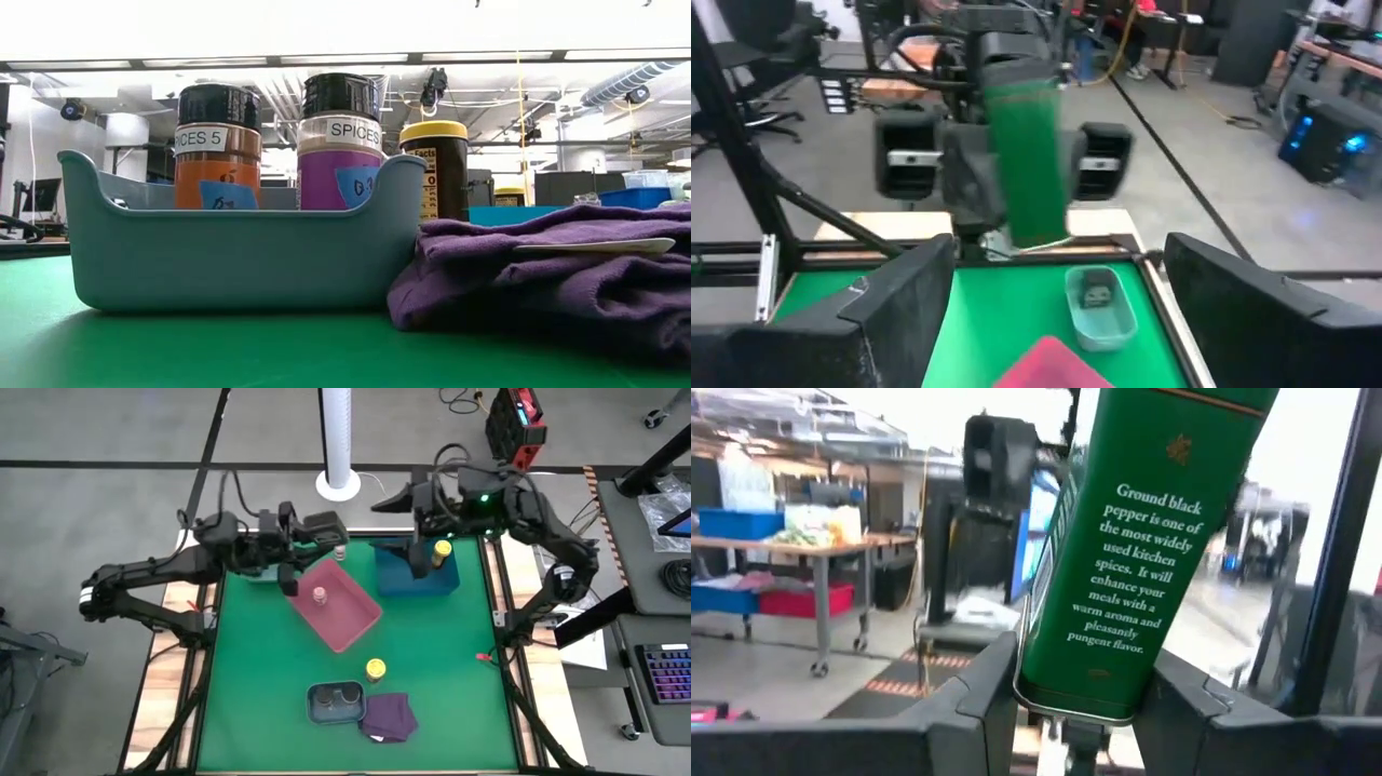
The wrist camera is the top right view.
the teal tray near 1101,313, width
~116 millimeters
